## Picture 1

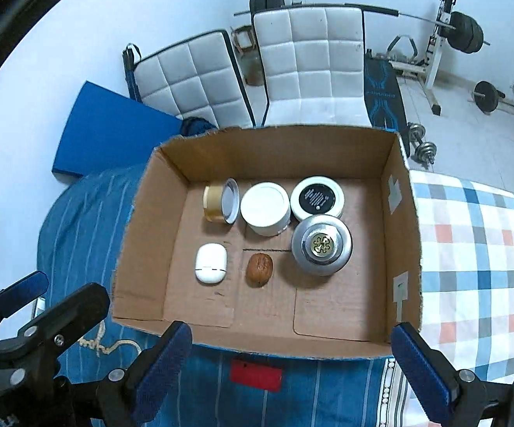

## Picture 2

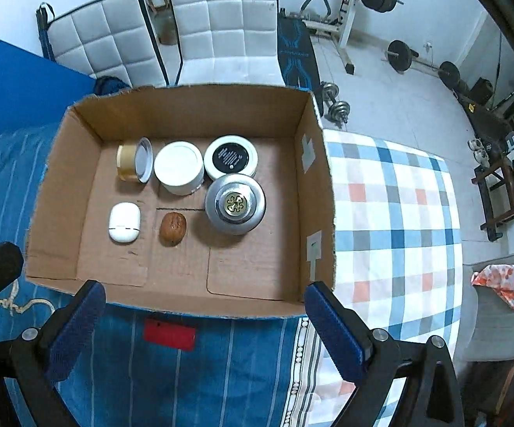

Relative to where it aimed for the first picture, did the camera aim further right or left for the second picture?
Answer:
right
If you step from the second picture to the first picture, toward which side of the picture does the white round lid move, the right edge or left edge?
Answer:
right edge
